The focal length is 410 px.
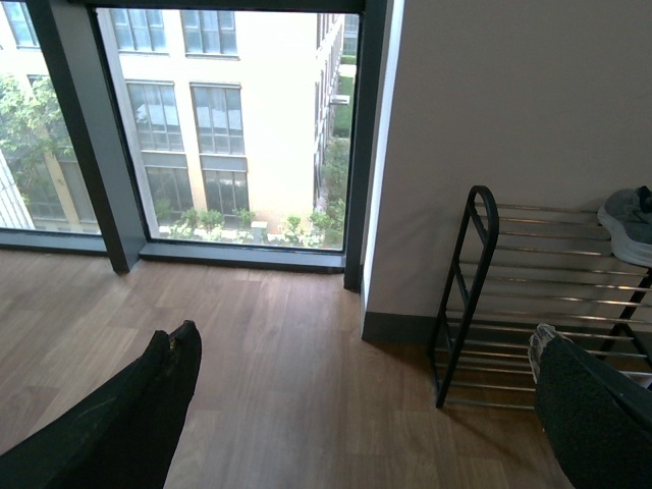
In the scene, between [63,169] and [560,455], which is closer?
[560,455]

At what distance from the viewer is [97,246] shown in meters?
1.480

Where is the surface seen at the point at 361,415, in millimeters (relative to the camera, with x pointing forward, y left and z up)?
(898, -78, -365)

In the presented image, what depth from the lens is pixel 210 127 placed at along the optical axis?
1225mm

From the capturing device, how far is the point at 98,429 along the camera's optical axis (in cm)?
6.4

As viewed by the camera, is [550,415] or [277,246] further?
[277,246]

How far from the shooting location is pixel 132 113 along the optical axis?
123.4 centimetres

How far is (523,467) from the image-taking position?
802mm

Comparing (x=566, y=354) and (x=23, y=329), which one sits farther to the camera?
(x=23, y=329)

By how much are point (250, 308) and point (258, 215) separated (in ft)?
1.092

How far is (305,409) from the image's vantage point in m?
0.916

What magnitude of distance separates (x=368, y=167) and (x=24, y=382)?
1.035 metres

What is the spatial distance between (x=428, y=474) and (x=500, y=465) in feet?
0.490

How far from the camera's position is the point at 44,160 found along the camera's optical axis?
1344mm

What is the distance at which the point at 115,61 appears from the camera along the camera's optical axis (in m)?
1.147

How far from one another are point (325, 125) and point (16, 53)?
902 mm

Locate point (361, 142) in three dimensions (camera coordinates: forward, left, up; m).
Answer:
(1.036, -0.090, 0.275)

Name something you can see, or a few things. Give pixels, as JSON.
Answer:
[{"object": "rack", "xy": [479, 295]}, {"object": "dark window frame post", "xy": [87, 143]}]
